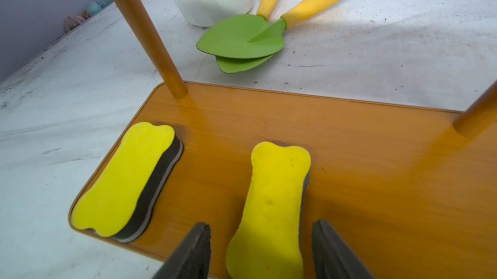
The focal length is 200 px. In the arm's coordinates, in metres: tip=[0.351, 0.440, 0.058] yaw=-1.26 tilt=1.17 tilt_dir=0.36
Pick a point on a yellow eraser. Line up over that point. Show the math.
Yellow eraser: at (263, 252)
Spot straight below the gripper: (262, 236)
Error right in the picture ≈ 0.000 m
Error up in the picture ≈ -0.006 m
Picture right, in the arm's axes = (cos(yaw), sin(yaw)) = (cos(-1.26), sin(-1.26)) = (0.306, -0.952)
Picture up, in the arm's axes = (-sin(yaw), cos(yaw)) = (0.952, 0.306)
Move = error right × picture right + error up × picture up = 0.000 × (0.306, -0.952) + (-0.006) × (0.952, 0.306) = (-0.006, -0.002) m
Goal = tip + move = (0.351, 0.440) + (-0.006, -0.002) = (0.345, 0.438) m
Distance to move = √((-0.006)² + (-0.002)²) = 0.006 m
Lined up to begin with (within 0.02 m)? 0.006 < 0.02, so yes
